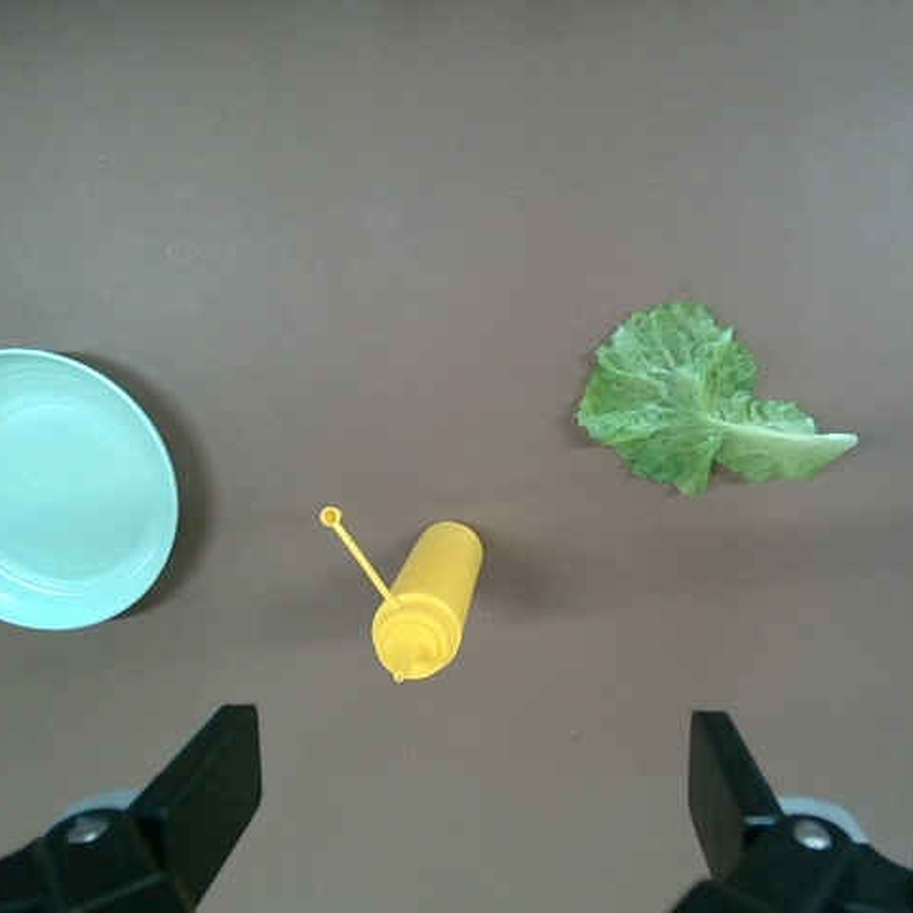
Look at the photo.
Question: left/right + up/down from the gripper's centerline to the green lettuce leaf @ (666, 400)
Answer: 104 mm to the right, 61 mm up

Question: Distance between end-effector fingertips and the yellow squeeze bottle @ (425, 607)?
Answer: 226 mm

